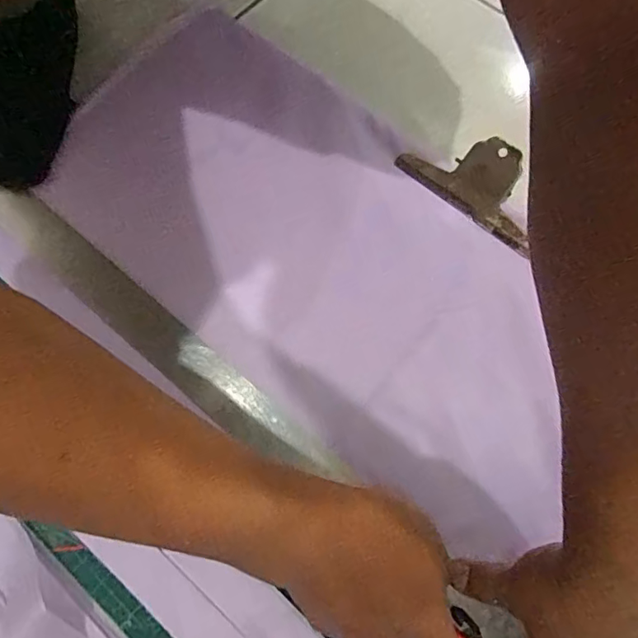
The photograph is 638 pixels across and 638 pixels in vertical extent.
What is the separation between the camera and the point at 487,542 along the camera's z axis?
0.340 meters

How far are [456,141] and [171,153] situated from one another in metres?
0.266

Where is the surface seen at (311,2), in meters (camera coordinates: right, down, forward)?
(-0.008, -0.344, 0.536)

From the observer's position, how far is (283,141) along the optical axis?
44.7 centimetres

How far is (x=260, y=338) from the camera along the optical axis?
0.390 m

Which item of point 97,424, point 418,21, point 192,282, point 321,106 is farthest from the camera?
point 418,21

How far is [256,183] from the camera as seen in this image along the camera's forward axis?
435mm

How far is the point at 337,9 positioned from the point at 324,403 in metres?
0.426

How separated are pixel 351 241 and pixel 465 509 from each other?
223 mm

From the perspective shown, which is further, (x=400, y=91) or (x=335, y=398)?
(x=400, y=91)

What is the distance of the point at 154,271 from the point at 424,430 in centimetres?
24.8

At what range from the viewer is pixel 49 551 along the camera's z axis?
33.5 cm

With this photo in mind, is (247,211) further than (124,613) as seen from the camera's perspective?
Yes

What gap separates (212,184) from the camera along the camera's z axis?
1.423 ft

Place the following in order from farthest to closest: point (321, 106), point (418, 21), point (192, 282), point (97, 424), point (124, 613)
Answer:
point (418, 21) → point (321, 106) → point (192, 282) → point (124, 613) → point (97, 424)

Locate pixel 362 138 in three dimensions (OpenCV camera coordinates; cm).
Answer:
(3.9, -16.3, 44.3)

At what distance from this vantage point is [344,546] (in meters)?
0.241

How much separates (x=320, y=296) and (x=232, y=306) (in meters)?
0.071

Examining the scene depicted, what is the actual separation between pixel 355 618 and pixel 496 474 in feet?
0.519

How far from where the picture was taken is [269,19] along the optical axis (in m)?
0.546

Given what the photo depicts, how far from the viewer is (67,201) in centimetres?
41.9

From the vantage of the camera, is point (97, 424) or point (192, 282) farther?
point (192, 282)

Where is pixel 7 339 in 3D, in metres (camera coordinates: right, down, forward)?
(-0.126, 0.008, 0.200)
